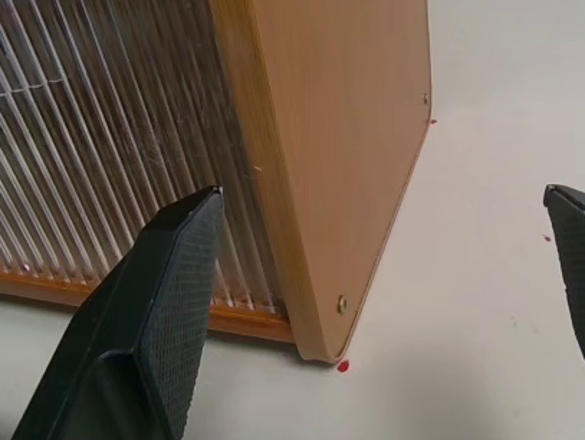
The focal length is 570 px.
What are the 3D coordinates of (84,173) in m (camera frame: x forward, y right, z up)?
(0.161, -0.057, 0.013)

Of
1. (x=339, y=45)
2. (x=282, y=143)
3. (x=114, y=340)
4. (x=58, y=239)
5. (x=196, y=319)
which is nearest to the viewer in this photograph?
(x=114, y=340)

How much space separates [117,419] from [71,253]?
12.4 centimetres

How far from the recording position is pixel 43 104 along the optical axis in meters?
0.150

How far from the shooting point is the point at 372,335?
0.174 meters

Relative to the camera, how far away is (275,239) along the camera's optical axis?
140 millimetres

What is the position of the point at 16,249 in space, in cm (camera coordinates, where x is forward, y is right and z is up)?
(19.7, -9.1, -0.9)

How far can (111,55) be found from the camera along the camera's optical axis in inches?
5.22

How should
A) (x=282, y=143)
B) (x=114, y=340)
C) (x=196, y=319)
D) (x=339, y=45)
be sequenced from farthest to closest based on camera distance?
(x=339, y=45) > (x=282, y=143) > (x=196, y=319) > (x=114, y=340)

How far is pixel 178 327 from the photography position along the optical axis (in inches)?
3.32

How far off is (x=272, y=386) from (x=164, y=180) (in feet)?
0.220

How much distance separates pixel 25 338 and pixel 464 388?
145 millimetres

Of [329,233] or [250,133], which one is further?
[329,233]

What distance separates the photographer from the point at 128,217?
0.548 ft

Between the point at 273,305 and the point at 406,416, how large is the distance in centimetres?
4.8

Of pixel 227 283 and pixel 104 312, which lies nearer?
pixel 104 312

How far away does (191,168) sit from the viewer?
14.6 cm

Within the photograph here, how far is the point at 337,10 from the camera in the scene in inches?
5.74

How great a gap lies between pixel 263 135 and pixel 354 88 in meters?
0.053

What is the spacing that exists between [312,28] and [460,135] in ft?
0.433

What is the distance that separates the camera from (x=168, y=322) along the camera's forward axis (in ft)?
0.263

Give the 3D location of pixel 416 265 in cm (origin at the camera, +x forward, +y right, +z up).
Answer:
(19.4, 4.3, -1.5)
